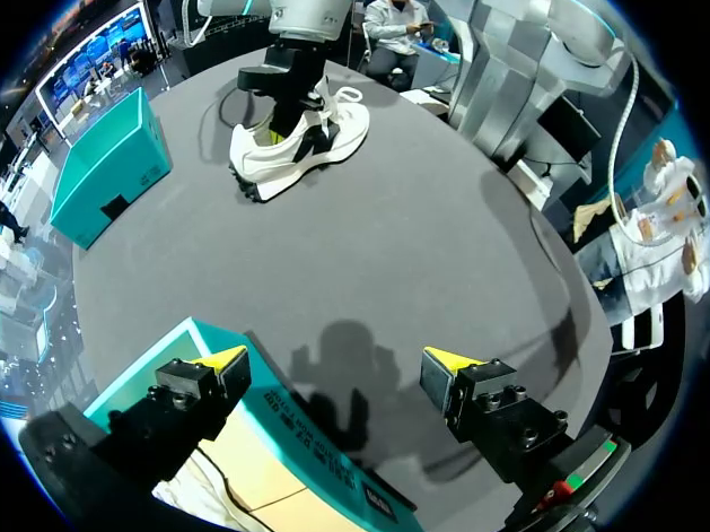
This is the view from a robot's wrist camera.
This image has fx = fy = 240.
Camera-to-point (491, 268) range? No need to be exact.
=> 357 mm
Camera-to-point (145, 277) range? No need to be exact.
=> 287 mm
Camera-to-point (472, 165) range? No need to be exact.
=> 445 mm
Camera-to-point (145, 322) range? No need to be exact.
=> 262 mm
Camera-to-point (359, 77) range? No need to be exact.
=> 558 mm
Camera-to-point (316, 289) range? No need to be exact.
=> 317 mm
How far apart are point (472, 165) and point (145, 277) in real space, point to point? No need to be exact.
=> 676 mm
